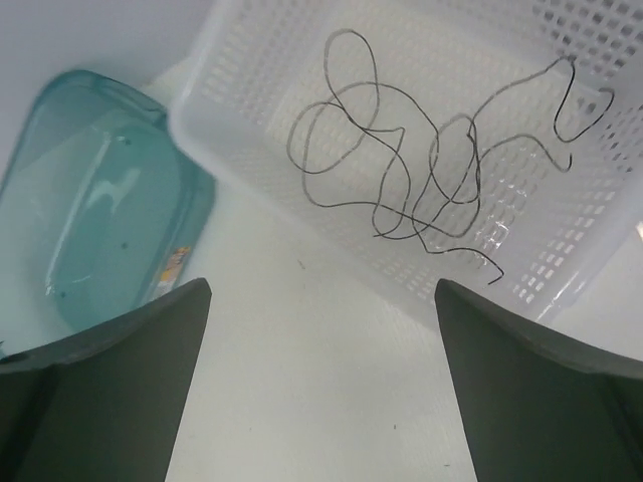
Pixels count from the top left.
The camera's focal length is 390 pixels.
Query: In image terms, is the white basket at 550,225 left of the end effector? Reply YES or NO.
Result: NO
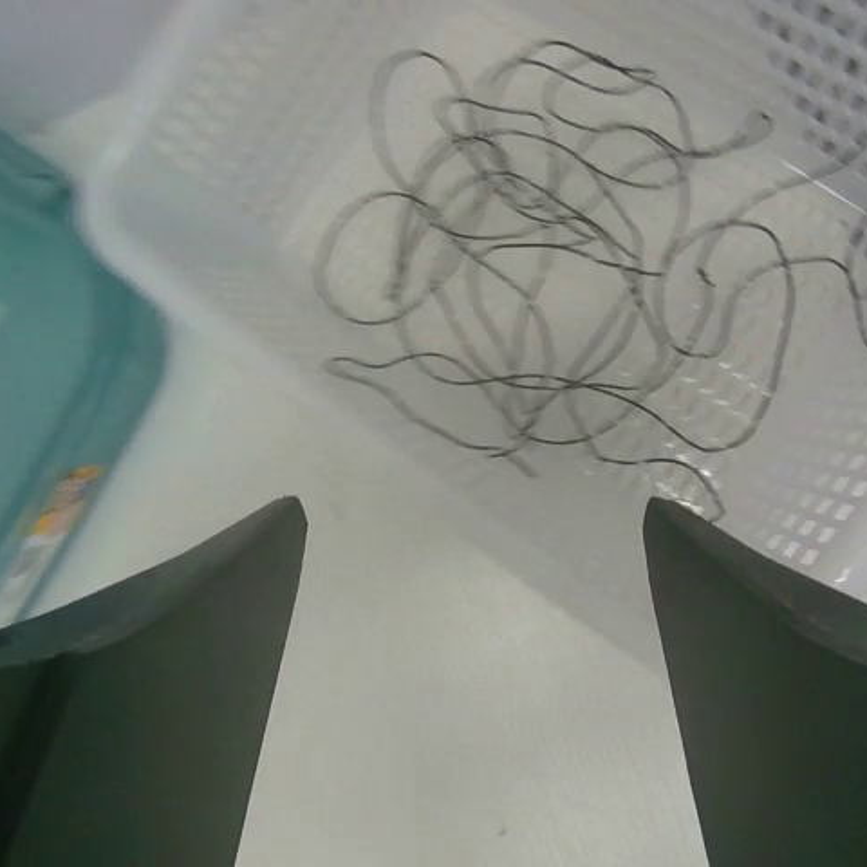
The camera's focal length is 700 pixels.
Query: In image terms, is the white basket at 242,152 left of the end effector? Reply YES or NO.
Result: YES
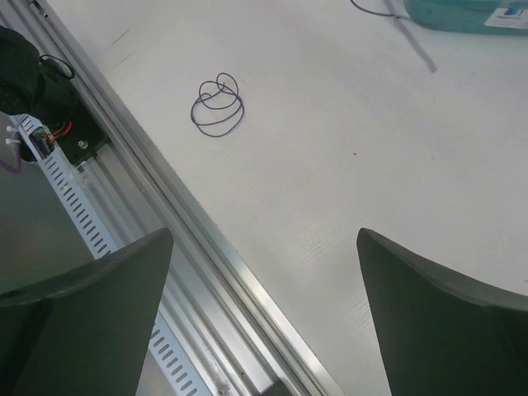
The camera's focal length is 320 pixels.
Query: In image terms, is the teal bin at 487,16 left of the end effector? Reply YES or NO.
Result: NO
